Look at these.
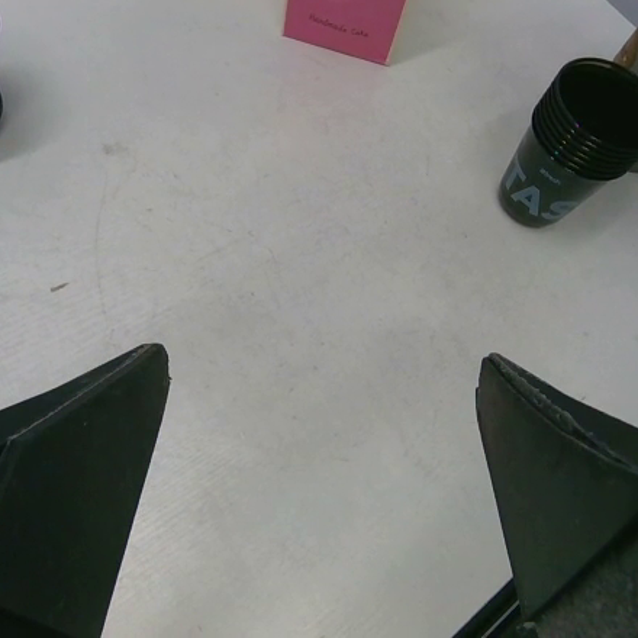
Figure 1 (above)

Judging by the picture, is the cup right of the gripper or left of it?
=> Right.
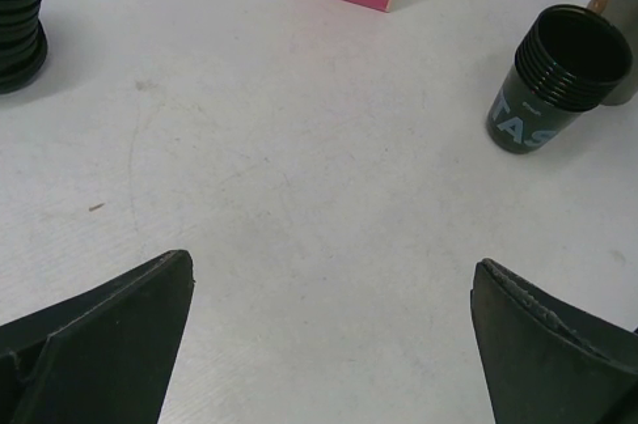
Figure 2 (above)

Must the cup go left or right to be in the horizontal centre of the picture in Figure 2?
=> Left.
